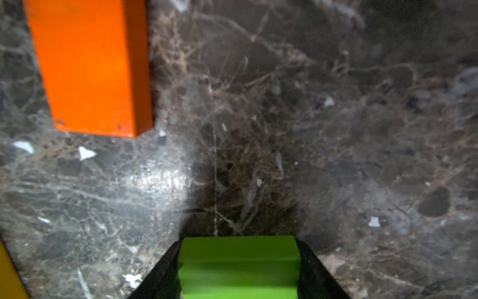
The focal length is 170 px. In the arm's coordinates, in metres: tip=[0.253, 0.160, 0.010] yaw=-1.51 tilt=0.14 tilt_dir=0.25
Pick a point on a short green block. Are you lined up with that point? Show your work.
Short green block: pixel (228, 267)
Where the gripper would land: (237, 248)
Offset right in the image ≈ -0.005 m
Offset up in the image ≈ 0.006 m (as if seen from straight overhead; perspective puts the point's pixel below the landing spot)
Image right, in the arm's axes = (cos(yaw), sin(yaw)) = (cos(-1.51), sin(-1.51)) = (0.061, -0.998)
Image up, in the arm's axes = (-sin(yaw), cos(yaw)) = (0.998, 0.061)
Move = offset right · image right + offset up · image up = -0.005 · (0.061, -0.998) + 0.006 · (0.998, 0.061) = (0.006, 0.005) m
Goal = tip + move = (0.253, 0.160) + (0.006, 0.005) = (0.259, 0.165) m
Length of the move = √(0.006² + 0.005²) = 0.008 m
Lined up (within 0.02 m)? 0.008 < 0.02, so yes
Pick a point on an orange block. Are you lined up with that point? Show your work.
Orange block: pixel (90, 35)
Where the gripper would land: (237, 248)
Offset right in the image ≈ -0.046 m
Offset up in the image ≈ 0.093 m
Image right, in the arm's axes = (cos(yaw), sin(yaw)) = (cos(-1.51), sin(-1.51)) = (0.061, -0.998)
Image up, in the arm's axes = (-sin(yaw), cos(yaw)) = (0.998, 0.061)
Move = offset right · image right + offset up · image up = -0.046 · (0.061, -0.998) + 0.093 · (0.998, 0.061) = (0.090, 0.052) m
Goal = tip + move = (0.253, 0.160) + (0.090, 0.052) = (0.343, 0.212) m
Length of the move = √(0.090² + 0.052²) = 0.104 m
Lined up (within 0.02 m)? 0.104 ≥ 0.02, so no
